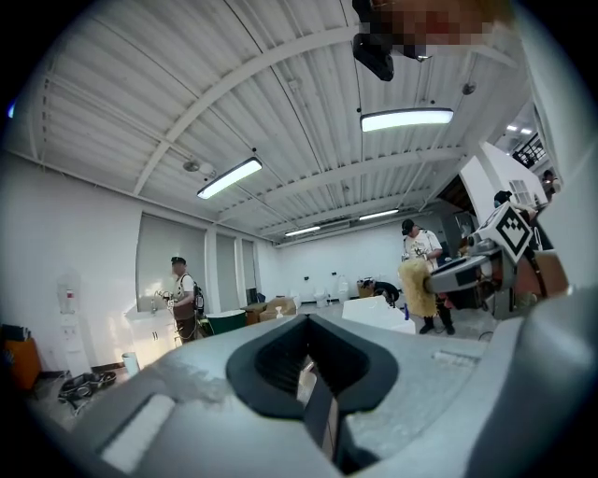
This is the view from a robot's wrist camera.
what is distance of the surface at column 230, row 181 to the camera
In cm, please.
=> 165.8 cm
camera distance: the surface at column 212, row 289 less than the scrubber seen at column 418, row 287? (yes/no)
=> no
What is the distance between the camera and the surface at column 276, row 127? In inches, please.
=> 52.5 in
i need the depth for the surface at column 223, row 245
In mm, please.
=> 3455 mm
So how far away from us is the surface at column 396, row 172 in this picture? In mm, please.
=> 2340 mm
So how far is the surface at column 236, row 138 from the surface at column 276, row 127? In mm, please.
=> 486 mm
